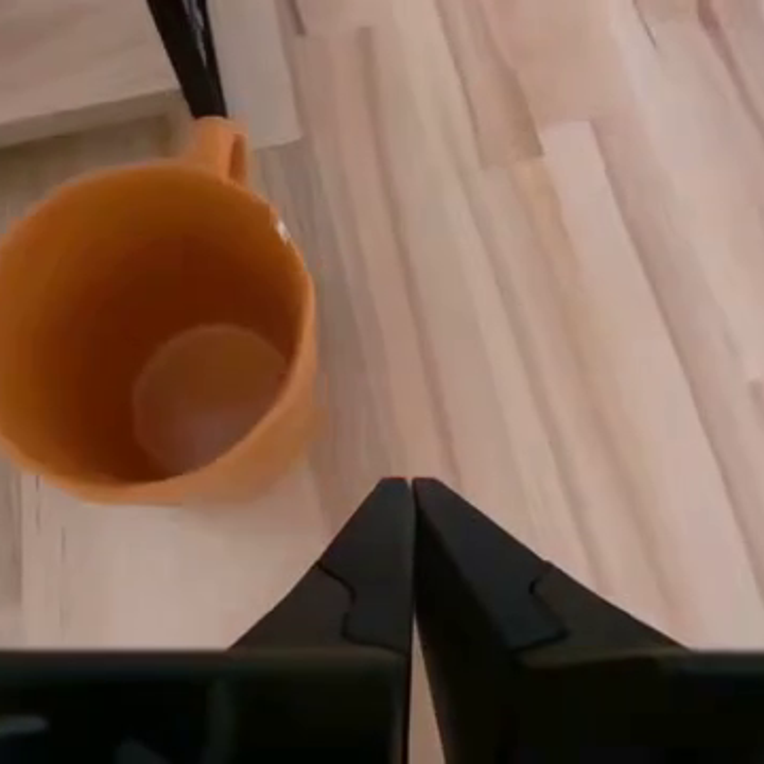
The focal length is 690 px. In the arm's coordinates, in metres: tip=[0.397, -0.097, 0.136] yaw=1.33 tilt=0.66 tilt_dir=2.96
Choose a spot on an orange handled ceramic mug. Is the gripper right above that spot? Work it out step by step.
Orange handled ceramic mug: pixel (139, 332)
Where the gripper would land: (400, 557)
Gap right in the picture ~ -0.092 m
Gap up in the picture ~ 0.076 m
Picture right, in the arm's axes = (cos(yaw), sin(yaw)) = (cos(1.33), sin(1.33)) = (0.238, 0.971)
Picture up, in the arm's axes = (-sin(yaw), cos(yaw)) = (-0.971, 0.238)
Move = gap right * picture right + gap up * picture up = -0.092 * (0.238, 0.971) + 0.076 * (-0.971, 0.238) = (-0.096, -0.071) m
Target = tip + move = (0.397, -0.097) + (-0.096, -0.071) = (0.301, -0.168) m
Length of the move = sqrt((-0.096)**2 + (-0.071)**2) = 0.119 m
Lined up (within 0.02 m)? 0.119 >= 0.02, so no
